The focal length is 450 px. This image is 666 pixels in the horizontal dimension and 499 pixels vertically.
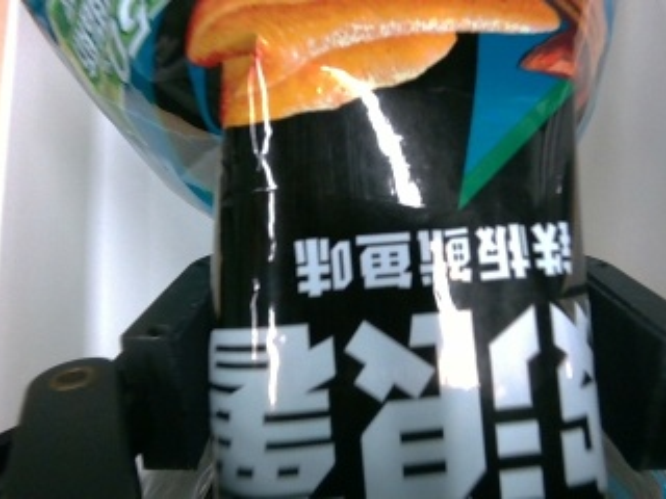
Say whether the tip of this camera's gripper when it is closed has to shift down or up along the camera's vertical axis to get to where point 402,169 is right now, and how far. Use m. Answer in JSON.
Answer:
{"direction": "up", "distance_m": 0.017}

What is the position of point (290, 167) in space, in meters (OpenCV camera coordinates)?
(-0.005, -0.009, 0.051)

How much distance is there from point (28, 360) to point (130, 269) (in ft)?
0.129

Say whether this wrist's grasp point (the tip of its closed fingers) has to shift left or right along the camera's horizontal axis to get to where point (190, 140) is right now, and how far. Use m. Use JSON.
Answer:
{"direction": "left", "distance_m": 0.036}

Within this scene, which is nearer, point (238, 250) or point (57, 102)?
point (238, 250)

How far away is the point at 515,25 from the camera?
0.172 ft

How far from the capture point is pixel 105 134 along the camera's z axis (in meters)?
0.169

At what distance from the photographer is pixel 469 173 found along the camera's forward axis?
4.9cm

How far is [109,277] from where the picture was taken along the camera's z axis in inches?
6.15

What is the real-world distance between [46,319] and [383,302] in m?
0.133

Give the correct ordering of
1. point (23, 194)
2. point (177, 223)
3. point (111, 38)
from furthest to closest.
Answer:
point (177, 223) > point (23, 194) > point (111, 38)

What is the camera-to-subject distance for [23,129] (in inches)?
5.73

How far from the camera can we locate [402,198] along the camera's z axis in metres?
0.049

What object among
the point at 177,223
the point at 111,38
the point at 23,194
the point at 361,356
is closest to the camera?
the point at 361,356

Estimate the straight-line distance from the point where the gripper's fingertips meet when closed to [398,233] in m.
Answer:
0.065

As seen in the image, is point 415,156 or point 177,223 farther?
point 177,223

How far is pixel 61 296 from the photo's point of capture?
0.483ft

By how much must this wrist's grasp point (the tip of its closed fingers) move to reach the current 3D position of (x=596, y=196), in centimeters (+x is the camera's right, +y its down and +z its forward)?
(7.9, -2.7, 4.3)

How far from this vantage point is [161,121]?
0.070 metres

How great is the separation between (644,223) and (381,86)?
0.422ft

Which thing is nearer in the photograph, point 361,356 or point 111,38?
point 361,356

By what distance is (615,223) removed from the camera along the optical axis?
14.9 cm

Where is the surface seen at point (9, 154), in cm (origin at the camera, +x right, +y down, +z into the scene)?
(-9.7, -2.8, 14.0)

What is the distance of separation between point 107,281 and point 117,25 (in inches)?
4.26

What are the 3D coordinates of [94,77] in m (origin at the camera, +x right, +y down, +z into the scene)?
(-0.041, -0.029, 0.079)
